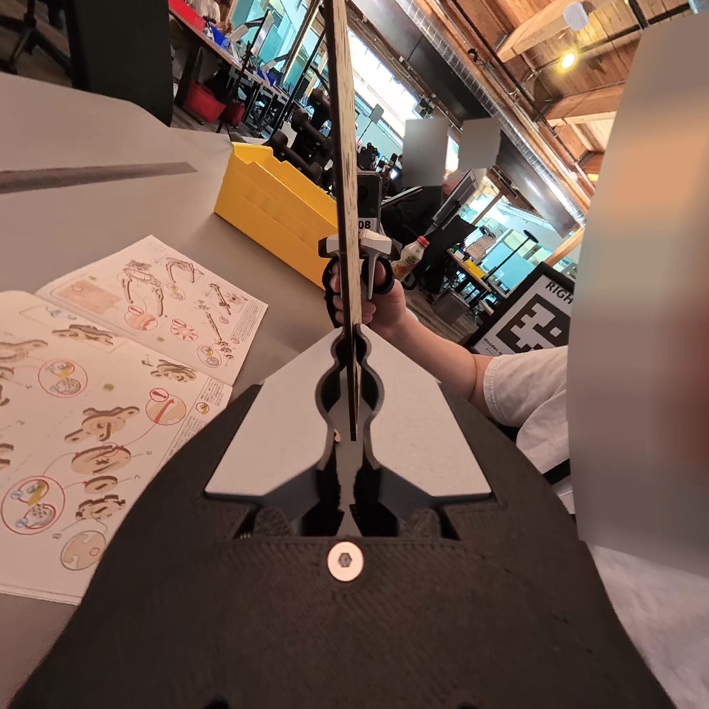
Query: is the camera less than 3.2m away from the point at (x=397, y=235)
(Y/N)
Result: Y.
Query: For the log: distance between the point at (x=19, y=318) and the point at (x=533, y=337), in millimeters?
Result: My estimate is 922mm.
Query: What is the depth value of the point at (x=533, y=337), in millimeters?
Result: Looks like 799mm.
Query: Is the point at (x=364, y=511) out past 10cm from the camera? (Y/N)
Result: Y.
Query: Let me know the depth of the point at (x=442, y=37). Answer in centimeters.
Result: That's 428.6cm.
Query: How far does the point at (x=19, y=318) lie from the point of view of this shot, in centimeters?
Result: Around 16.8cm.
